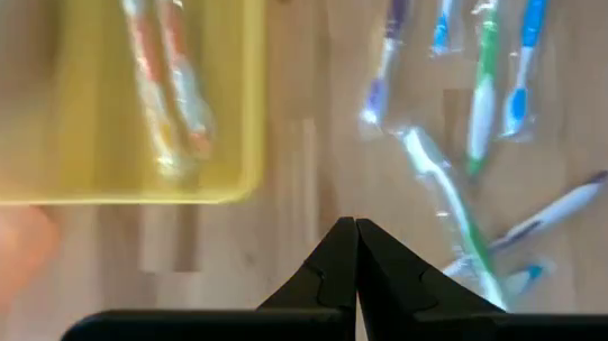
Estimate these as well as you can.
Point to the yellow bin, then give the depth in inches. x=103, y=83, 11.7 in
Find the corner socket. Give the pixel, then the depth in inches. no corner socket in view
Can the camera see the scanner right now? no
